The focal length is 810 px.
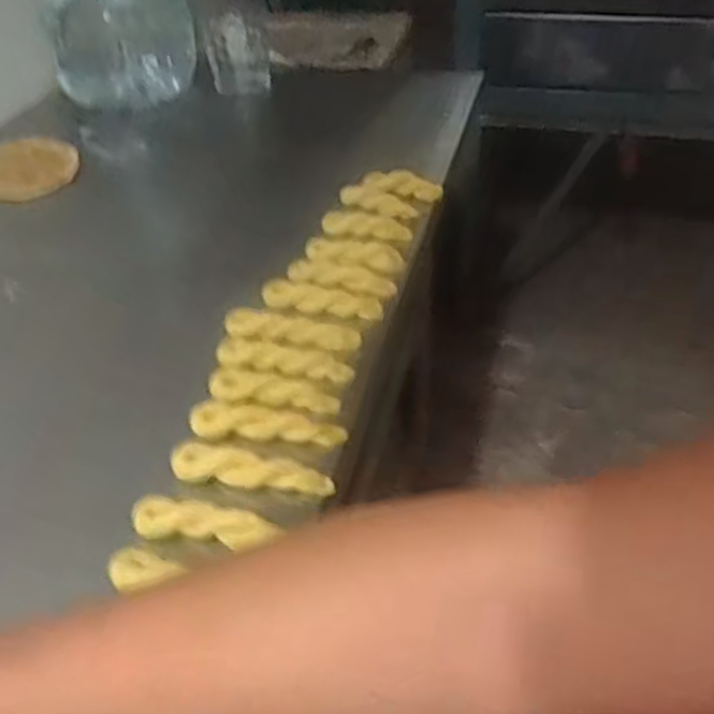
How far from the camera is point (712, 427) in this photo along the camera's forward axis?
1751 millimetres

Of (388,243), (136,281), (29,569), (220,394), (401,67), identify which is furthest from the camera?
(401,67)

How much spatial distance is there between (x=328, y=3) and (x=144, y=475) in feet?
3.589

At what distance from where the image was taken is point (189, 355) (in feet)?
3.295

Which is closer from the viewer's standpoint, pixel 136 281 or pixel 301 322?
pixel 301 322

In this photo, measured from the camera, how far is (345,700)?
1.049 ft

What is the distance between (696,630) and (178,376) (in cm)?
79.2

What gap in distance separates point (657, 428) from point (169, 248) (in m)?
1.168

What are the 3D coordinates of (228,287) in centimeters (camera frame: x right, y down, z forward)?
(-16.4, -9.0, 102.6)

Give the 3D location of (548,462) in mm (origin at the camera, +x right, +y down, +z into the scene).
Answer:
(366, 198, 1577)

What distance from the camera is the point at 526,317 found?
1895mm

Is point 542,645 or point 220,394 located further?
point 220,394

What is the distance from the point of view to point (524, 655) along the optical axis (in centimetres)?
30.4

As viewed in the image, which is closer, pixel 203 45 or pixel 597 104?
pixel 203 45

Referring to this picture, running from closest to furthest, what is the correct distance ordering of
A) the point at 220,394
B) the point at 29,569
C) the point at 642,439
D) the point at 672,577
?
1. the point at 672,577
2. the point at 220,394
3. the point at 29,569
4. the point at 642,439

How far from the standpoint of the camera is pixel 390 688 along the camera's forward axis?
0.318m

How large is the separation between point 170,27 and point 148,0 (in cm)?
5.0

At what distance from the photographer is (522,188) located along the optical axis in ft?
6.107

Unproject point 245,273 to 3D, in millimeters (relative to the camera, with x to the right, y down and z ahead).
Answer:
(-143, -108, 1027)

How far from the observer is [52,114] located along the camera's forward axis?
98.4 centimetres

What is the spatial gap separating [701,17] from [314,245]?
110.5 centimetres

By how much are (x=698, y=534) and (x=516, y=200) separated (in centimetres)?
171.9

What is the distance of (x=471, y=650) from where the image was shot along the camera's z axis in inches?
12.24
